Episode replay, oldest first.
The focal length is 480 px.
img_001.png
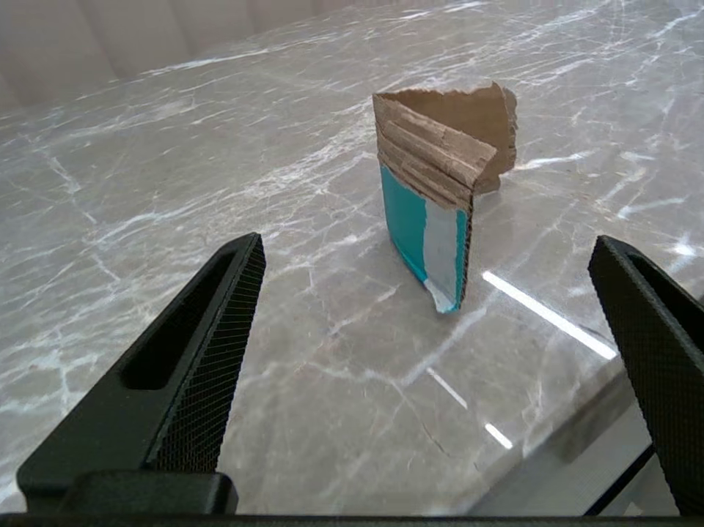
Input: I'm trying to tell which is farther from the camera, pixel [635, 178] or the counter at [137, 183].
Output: counter at [137, 183]
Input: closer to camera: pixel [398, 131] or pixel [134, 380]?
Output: pixel [134, 380]
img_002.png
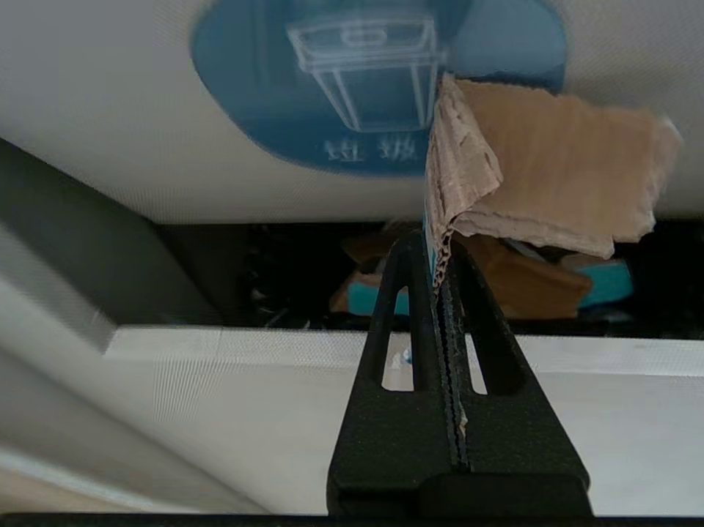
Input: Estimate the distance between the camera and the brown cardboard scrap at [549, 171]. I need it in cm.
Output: 11.9
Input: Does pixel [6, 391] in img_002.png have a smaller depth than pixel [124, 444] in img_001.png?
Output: no
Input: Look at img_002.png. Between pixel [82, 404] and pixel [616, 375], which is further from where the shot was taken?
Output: pixel [82, 404]
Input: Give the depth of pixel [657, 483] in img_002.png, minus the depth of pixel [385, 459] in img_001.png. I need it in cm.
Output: 17.1
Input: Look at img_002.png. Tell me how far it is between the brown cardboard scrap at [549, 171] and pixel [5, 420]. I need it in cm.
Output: 28.0
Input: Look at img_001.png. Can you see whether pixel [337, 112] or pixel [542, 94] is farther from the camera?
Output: pixel [337, 112]
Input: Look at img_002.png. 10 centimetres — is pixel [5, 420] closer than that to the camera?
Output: no
